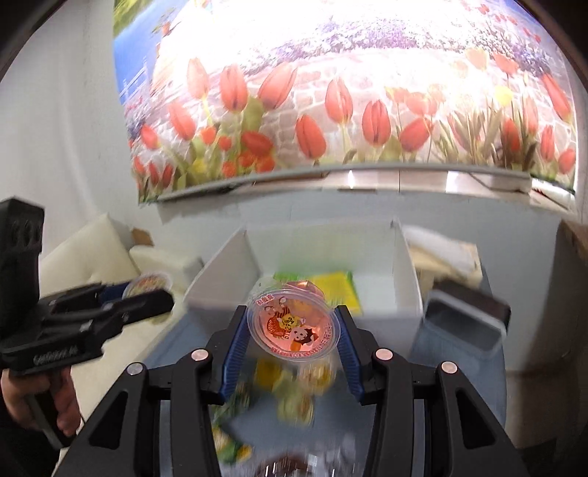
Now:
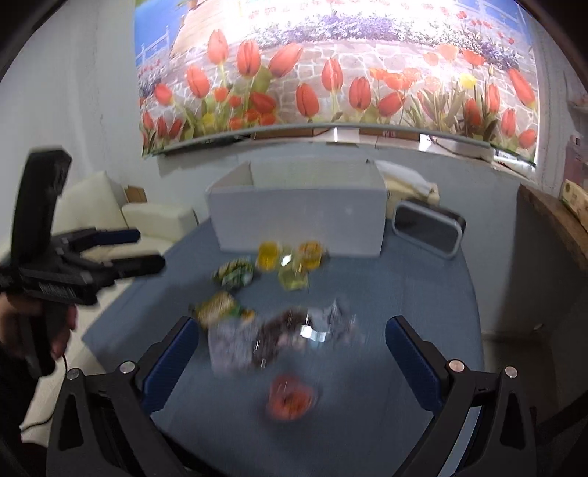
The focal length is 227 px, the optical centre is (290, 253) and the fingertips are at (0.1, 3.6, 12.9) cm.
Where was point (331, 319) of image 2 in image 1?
[333, 468]
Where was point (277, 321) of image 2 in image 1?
[274, 464]
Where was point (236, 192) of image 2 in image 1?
[220, 306]
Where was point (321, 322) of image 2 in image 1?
[322, 471]
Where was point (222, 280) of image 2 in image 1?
[214, 414]
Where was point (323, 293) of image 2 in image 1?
[330, 428]
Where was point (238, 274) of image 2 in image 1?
[232, 404]
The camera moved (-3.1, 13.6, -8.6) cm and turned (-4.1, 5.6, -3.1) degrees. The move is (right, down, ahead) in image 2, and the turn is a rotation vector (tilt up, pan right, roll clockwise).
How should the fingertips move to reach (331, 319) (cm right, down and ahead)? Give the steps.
Same point in image 1: (333, 468)
Lens distortion: too large to triangulate
Depth ≈ 25.7 cm
Right of the camera ≈ 4.9 cm
Down from the camera ≈ 7.9 cm
From the fingertips = (right, down, depth) − fingertips = (4.9, 7.9, 25.7) − (0.1, 3.6, 12.9) = (4.8, 4.3, 12.8) cm
Between the fingers? no
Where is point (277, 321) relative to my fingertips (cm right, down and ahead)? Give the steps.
Same point in image 1: (274, 464)
Lens distortion: too large to triangulate
Depth ≈ 26.3 cm
Right of the camera ≈ -1.5 cm
Down from the camera ≈ 8.1 cm
From the fingertips = (right, down, depth) − fingertips = (-1.5, 8.1, 26.3) − (0.1, 3.6, 12.9) = (-1.6, 4.5, 13.4) cm
Between the fingers? no
